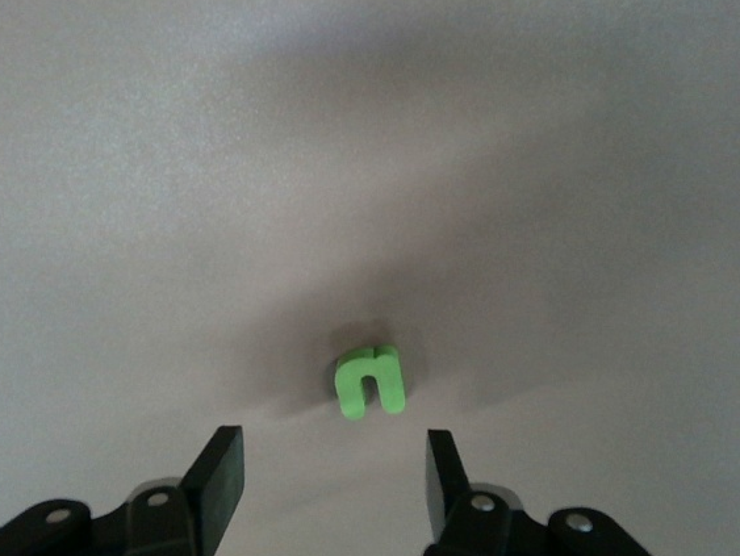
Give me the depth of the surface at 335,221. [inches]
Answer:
6.6 in
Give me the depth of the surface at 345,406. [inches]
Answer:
7.2 in
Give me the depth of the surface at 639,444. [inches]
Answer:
7.7 in
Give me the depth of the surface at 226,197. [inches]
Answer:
6.5 in
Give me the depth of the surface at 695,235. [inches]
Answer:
6.6 in
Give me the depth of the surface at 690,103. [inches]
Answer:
6.1 in
